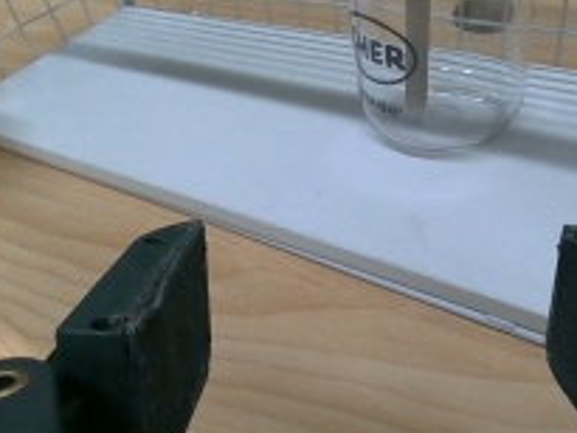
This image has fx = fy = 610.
(1) how about the point at column 68, row 26, is it farther than 34 cm from the camera
Return a boolean.
Solution: true
(2) how about the point at column 204, row 175, is it farther than 70 cm from the camera
Return a boolean.
Solution: false
(3) how about the rack at pixel column 341, row 175, is it farther than 50 cm from the camera
Return a boolean.
Solution: false
(4) how about the point at column 7, row 49, is it farther than 80 cm from the camera
Return a boolean.
Solution: false
